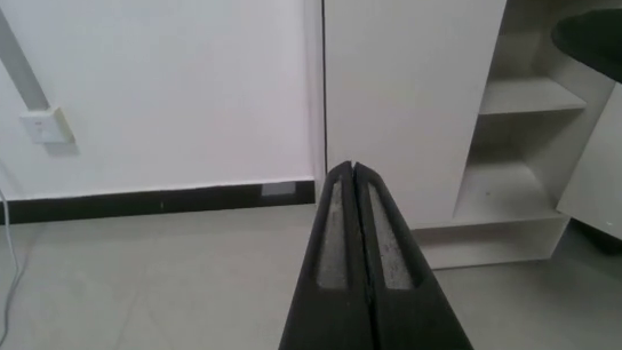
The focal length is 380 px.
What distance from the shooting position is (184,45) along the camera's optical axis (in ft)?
2.140

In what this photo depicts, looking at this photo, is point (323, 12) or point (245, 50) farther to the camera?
point (245, 50)

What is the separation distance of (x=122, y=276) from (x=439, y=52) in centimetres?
66.5

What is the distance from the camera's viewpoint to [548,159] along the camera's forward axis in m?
0.661

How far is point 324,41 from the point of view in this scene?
434 millimetres

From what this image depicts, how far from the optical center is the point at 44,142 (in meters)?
0.701

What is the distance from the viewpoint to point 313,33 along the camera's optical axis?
0.440m

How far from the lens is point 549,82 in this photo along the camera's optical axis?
0.644 meters

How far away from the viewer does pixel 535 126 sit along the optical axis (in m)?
0.697

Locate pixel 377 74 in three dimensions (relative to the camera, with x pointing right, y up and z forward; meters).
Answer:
(0.082, 0.124, 0.466)

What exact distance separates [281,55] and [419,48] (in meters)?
0.292

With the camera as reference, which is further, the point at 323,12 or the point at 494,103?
the point at 494,103

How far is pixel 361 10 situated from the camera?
1.382 ft

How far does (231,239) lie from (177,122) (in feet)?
0.830

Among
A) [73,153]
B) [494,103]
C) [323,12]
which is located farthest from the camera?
[73,153]

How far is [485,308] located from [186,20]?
718 millimetres

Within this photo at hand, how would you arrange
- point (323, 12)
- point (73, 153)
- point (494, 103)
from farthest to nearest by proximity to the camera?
point (73, 153), point (494, 103), point (323, 12)

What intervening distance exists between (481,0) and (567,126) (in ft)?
1.029

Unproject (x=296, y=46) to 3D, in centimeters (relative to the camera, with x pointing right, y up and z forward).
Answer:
(-2.6, 22.7, 66.6)

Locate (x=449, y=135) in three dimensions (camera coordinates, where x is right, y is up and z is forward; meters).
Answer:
(0.197, 0.056, 0.527)

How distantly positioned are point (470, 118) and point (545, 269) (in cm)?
40.6

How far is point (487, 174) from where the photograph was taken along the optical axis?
725 mm

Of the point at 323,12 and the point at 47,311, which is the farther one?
the point at 47,311
